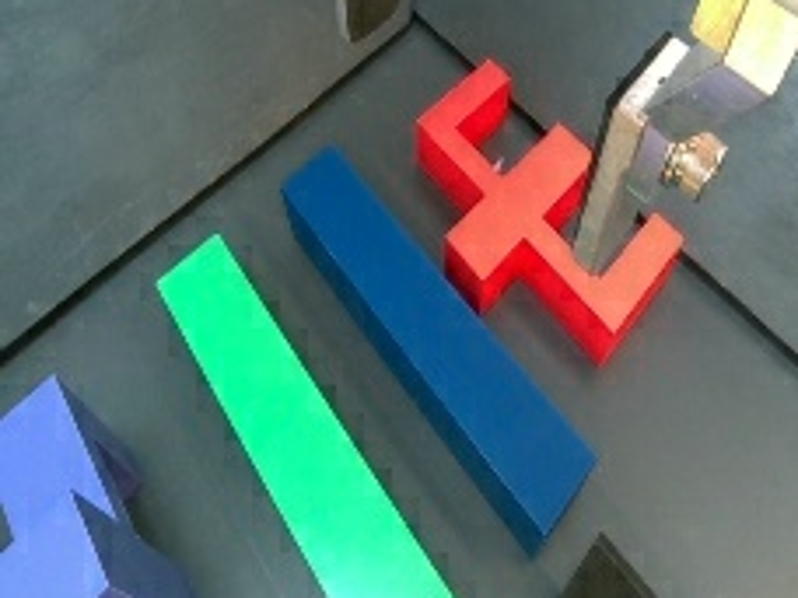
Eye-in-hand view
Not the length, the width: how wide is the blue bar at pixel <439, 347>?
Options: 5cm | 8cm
5cm
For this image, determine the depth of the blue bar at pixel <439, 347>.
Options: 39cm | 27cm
27cm
